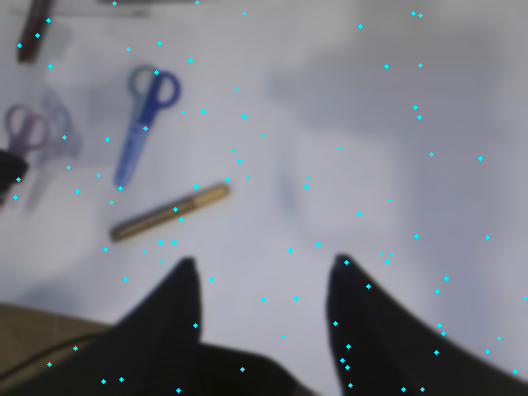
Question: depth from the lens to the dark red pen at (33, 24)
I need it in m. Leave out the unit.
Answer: 0.418

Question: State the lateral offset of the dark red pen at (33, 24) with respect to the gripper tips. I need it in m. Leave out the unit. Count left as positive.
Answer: +0.227

